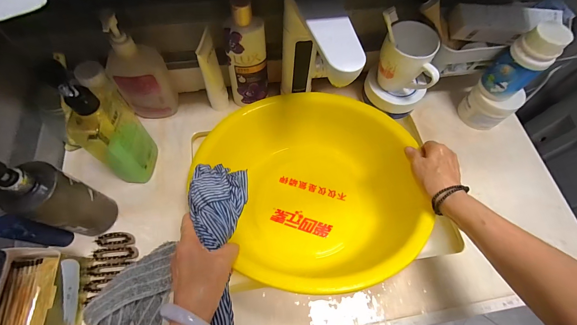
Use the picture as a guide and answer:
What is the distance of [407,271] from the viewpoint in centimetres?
43.8

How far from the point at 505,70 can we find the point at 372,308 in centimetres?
44.4

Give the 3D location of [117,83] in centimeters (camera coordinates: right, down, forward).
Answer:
(-28.1, -13.0, 45.3)

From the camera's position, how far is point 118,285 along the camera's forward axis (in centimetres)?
38.9

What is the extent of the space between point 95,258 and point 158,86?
0.29m

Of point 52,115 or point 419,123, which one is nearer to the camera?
point 52,115

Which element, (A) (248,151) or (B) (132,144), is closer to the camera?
(B) (132,144)

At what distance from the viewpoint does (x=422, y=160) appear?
0.40 metres

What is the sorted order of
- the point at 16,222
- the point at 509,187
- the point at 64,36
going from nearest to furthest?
the point at 16,222
the point at 64,36
the point at 509,187

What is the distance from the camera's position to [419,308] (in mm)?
422

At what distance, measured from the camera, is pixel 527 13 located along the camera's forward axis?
1.596ft

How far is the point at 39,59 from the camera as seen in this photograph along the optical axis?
0.46m

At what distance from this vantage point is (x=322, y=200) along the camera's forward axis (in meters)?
0.54

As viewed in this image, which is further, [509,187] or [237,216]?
[509,187]

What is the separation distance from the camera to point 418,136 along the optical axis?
1.853 ft

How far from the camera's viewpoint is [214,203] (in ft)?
1.15

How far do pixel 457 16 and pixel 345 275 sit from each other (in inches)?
18.81

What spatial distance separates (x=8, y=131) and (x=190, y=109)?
0.899ft

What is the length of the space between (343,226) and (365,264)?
0.11 metres

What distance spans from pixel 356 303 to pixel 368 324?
31mm

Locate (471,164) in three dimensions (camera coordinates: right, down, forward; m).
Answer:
(0.358, 0.003, 0.540)

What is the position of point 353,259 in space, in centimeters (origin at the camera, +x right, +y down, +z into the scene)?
(10.0, 14.8, 42.2)

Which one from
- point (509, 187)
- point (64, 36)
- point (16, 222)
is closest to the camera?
point (16, 222)
